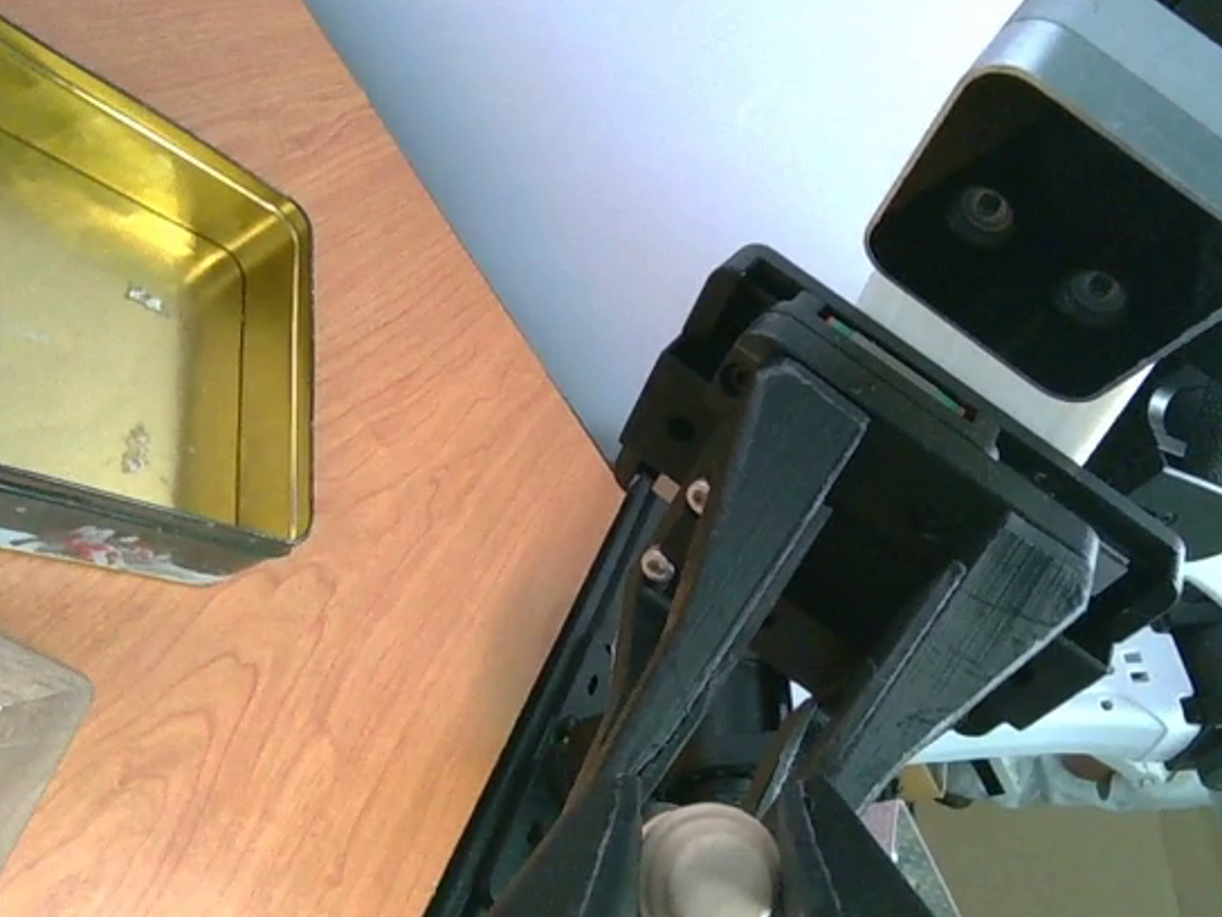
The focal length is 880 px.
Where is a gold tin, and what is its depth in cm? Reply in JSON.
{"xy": [149, 273], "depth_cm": 37.5}
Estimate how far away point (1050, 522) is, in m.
0.144
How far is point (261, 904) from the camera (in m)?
0.328
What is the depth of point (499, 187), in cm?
65.1
